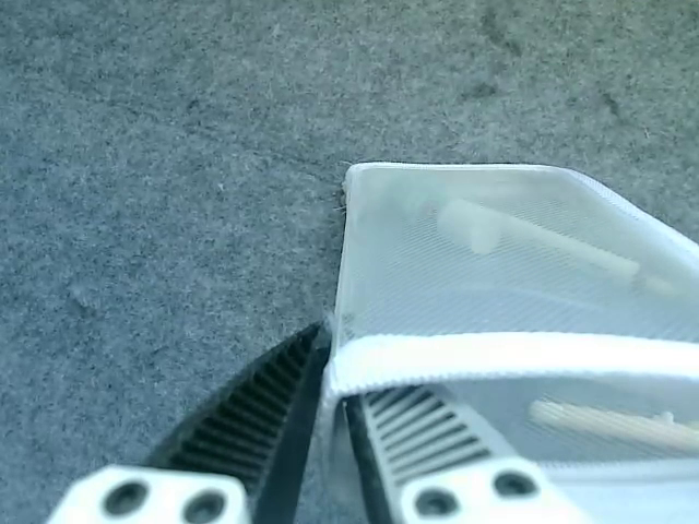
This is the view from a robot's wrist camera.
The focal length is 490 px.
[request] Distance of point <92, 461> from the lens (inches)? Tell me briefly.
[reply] The camera sees point <92, 461> at a depth of 10.3 in.
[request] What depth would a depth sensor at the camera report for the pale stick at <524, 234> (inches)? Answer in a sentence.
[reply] The camera's distance to the pale stick at <524, 234> comes out to 9.8 in.
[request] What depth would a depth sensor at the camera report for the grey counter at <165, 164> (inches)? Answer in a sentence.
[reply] The camera sees the grey counter at <165, 164> at a depth of 10.9 in.
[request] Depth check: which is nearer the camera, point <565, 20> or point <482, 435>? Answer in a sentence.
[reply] The nearer to the camera, of point <565, 20> and point <482, 435>, is point <482, 435>.
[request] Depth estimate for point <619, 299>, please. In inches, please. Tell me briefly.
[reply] The z-distance from the camera to point <619, 299> is 9.0 in.
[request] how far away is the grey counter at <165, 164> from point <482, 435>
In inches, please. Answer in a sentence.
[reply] The distance separating point <482, 435> and the grey counter at <165, 164> is roughly 9.5 in.
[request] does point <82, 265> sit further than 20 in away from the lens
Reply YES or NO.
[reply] NO
